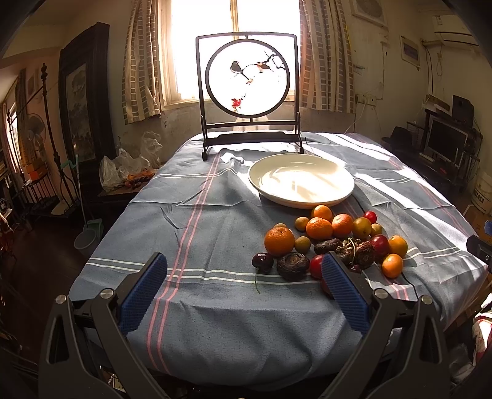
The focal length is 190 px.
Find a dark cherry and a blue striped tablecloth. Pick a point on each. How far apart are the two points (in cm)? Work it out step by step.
Dark cherry: pixel (262, 263), depth: about 24.6 cm
Blue striped tablecloth: pixel (200, 233), depth: about 32.5 cm
Offset across the image: about 10.5 cm
Depth offset = 32.5 - 24.6 = 7.9 cm
Straight-line distance = sqrt(offset across the image^2 + depth offset^2) = sqrt(10.5^2 + 7.9^2) = 13.1 cm
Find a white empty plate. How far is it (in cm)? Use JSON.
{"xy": [301, 179], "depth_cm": 46.0}
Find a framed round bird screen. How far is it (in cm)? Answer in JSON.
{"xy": [247, 89], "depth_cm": 57.5}
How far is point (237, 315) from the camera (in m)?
0.18
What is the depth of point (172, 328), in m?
0.17
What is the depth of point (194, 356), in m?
0.14
